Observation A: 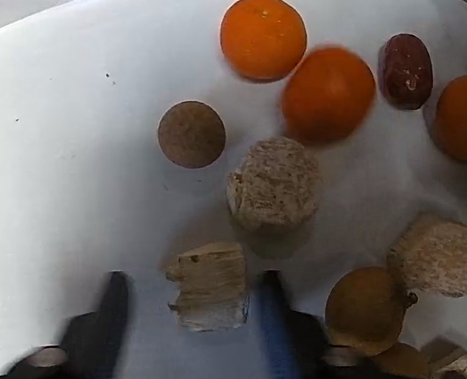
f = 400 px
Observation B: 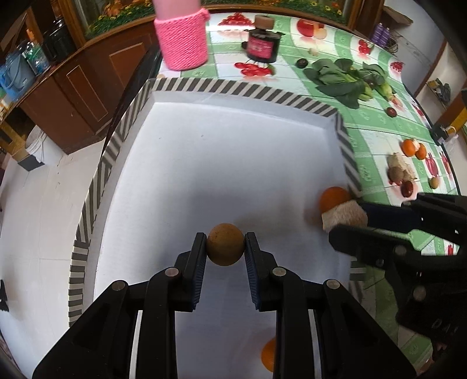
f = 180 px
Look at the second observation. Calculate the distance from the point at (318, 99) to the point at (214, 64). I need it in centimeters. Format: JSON {"value_cm": 18}
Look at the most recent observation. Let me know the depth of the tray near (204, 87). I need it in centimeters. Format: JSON {"value_cm": 17}
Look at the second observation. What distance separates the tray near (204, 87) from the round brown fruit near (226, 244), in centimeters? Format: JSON {"value_cm": 16}
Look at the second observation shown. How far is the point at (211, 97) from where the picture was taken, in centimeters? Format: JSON {"value_cm": 18}
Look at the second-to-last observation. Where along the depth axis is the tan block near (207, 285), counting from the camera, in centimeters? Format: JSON {"value_cm": 11}
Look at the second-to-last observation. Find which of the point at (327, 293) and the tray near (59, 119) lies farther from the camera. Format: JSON {"value": "tray near (59, 119)"}
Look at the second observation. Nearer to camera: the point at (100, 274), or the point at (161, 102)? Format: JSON {"value": "point at (100, 274)"}
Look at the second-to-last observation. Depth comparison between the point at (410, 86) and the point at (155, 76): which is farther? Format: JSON {"value": "point at (155, 76)"}
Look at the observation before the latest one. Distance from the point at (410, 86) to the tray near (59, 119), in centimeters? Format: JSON {"value_cm": 14}
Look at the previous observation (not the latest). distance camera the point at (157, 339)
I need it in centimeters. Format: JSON {"value_cm": 13}
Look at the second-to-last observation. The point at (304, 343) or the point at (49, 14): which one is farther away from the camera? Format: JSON {"value": "point at (49, 14)"}
